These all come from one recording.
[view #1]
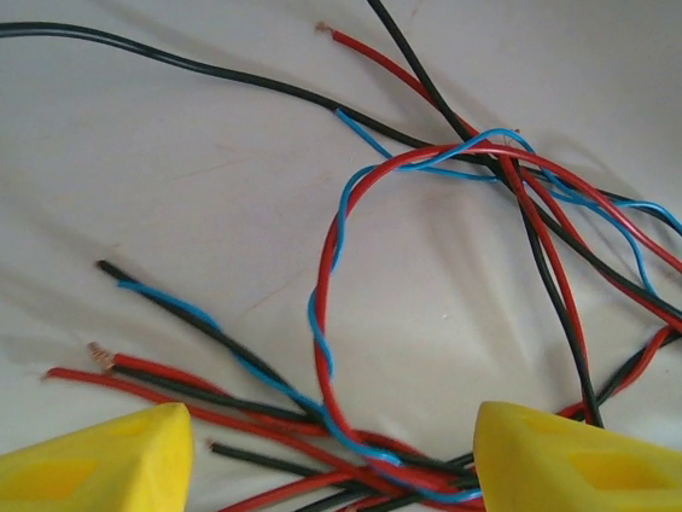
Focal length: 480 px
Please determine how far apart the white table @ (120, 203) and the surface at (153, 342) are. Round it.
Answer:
4 cm.
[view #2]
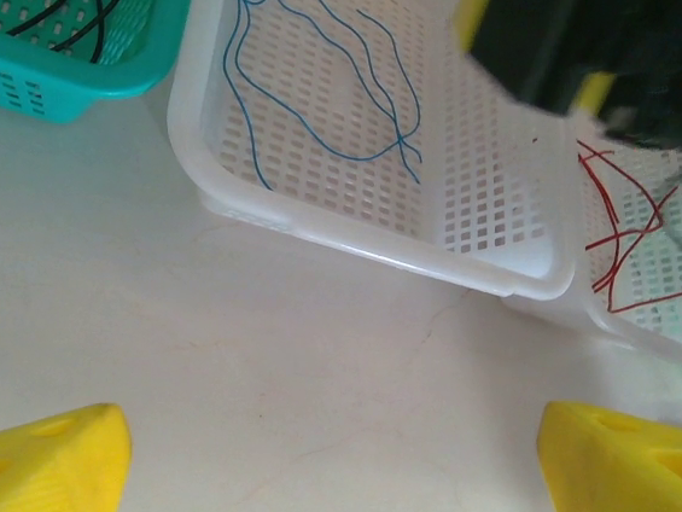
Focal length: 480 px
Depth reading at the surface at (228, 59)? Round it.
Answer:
33 cm.
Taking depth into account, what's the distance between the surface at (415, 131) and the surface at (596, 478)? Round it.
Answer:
37 cm.
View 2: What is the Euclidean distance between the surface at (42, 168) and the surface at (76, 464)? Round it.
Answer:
23 cm.
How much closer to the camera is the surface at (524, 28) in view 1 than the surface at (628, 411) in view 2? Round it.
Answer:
29 cm.
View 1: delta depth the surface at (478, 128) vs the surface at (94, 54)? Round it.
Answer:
3 cm.
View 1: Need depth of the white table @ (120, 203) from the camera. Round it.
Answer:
14 cm.
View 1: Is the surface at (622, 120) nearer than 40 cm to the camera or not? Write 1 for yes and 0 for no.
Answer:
1
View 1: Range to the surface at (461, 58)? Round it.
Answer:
18 cm.
